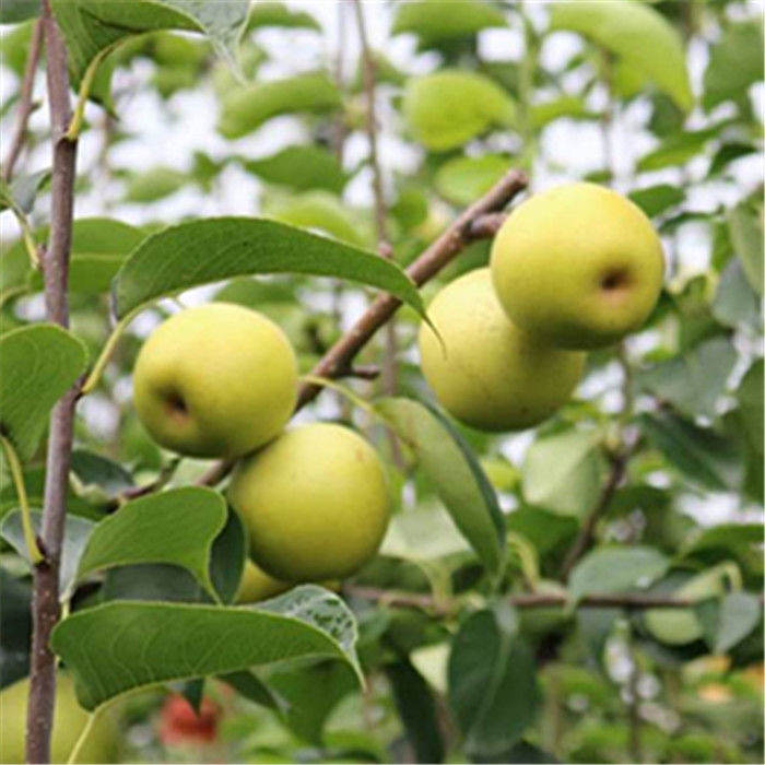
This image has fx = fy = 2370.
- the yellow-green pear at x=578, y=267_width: 7.2 cm
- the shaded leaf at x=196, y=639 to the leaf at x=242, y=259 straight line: 16.1 cm
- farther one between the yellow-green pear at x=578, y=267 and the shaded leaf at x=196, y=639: The yellow-green pear
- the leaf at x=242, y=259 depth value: 94.3 cm
